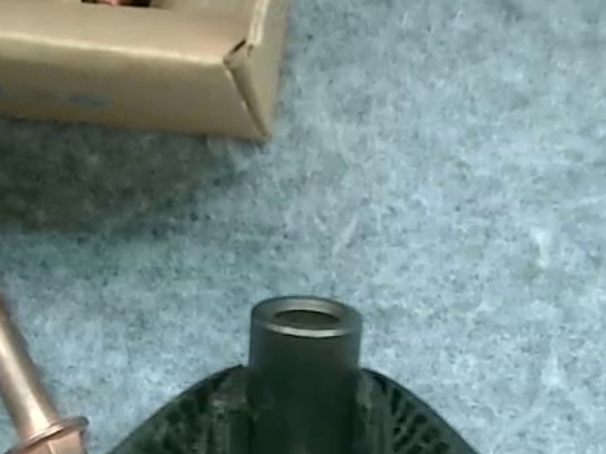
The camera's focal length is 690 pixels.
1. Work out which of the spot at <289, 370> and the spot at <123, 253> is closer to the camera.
Depth-wise, of the spot at <289, 370> and the spot at <123, 253>, the nearer is the spot at <289, 370>.
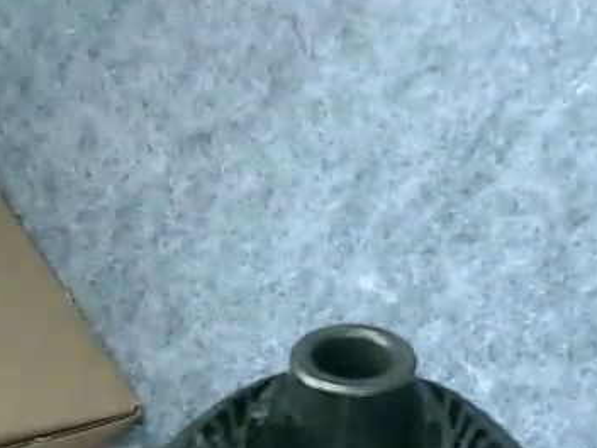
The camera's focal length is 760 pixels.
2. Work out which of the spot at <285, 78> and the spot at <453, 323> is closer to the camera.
Depth-wise, of the spot at <285, 78> and the spot at <453, 323>, the nearer is the spot at <453, 323>.
